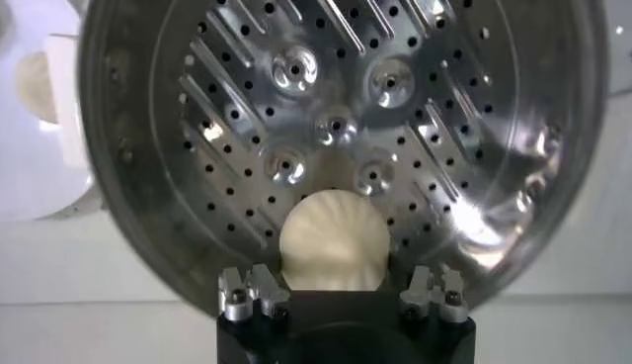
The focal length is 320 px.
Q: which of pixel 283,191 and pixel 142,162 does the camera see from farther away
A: pixel 283,191
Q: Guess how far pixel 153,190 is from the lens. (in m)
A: 0.227 metres
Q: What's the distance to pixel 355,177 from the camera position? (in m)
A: 0.252 metres
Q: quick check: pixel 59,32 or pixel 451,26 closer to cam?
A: pixel 451,26
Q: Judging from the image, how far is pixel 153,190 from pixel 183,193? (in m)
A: 0.022 metres
